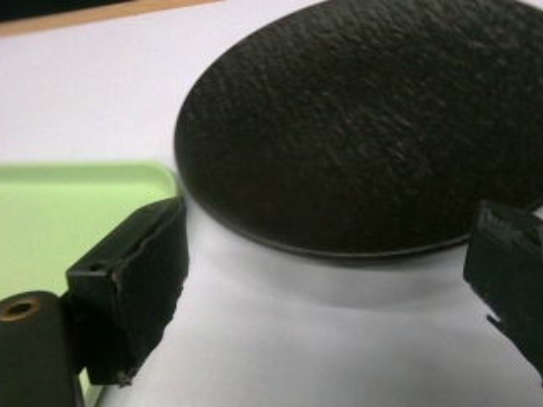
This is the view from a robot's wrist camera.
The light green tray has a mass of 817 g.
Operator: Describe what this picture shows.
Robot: A gripper with worn black fingers is over a white surface holding a large round black disc-like object and a light green tray with rounded corners.
Operator: Can you measure the plate at pixel [392, 122] to the surface at [55, 202] (inches)? Tell me briefly.
Robot: Just about 8.1 inches.
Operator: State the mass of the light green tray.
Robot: The light green tray has a mass of 817 g.
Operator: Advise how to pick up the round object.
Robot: Grip it by its thin rim and keep it level while lifting.
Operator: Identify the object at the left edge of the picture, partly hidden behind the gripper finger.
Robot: It is a light green tray with a raised rim and rounded corners.
